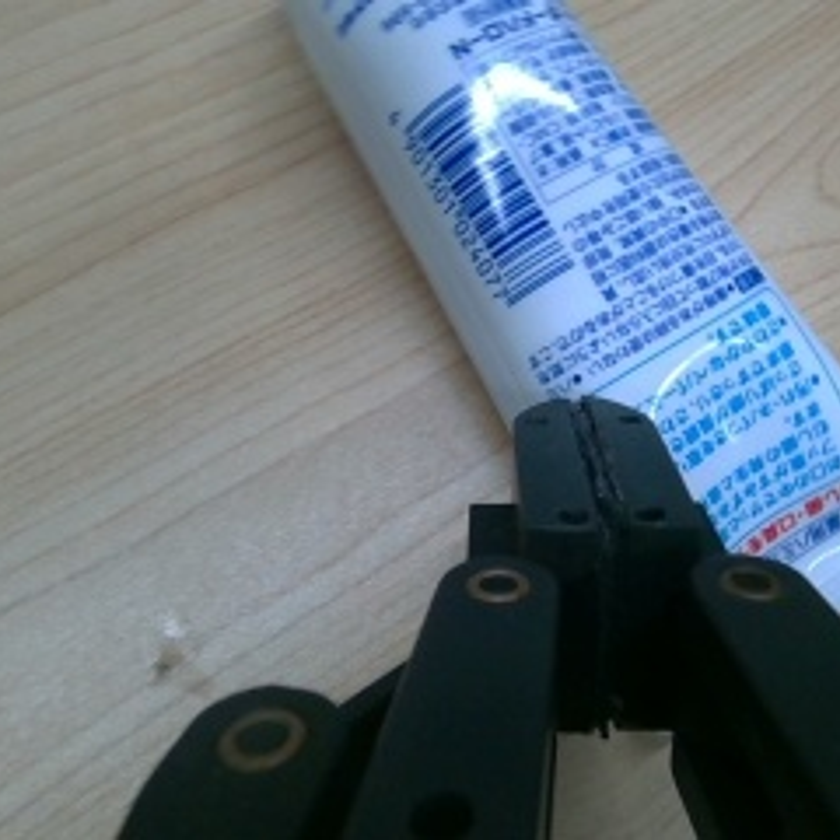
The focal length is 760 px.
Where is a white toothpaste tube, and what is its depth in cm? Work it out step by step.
Position in the image: (614, 299)
Edge pixels: (482, 375), (708, 199)
Size in the image = √((708 - 482)² + (375 - 199)²) = 286 px
True size ≈ 4.6 cm
Distance = focal length · true size / size in the image = 760 · 4.6 / 286 = 12.2 cm
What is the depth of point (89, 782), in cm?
10.7
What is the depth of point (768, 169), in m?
0.151
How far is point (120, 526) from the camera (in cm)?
11.8
